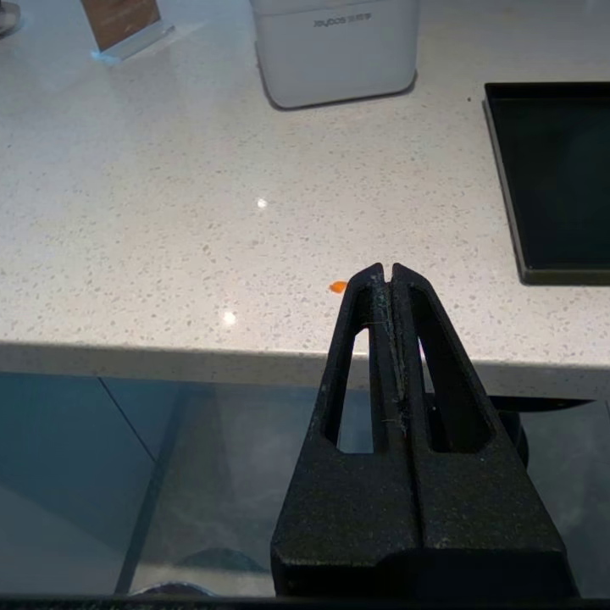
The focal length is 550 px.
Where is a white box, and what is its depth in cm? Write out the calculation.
Location: (337, 45)
Endpoints: (257, 53), (415, 53)
Size in the image = 415 - 257 = 158 px
True size ~ 14.3 cm
Depth = focal length * true size / size in the image = 550 * 14.3 / 158 = 49.8 cm
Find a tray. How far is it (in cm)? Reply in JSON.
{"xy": [605, 231], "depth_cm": 39.5}
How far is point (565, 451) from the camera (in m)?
1.142
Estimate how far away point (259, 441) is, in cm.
118.7
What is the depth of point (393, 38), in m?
0.487
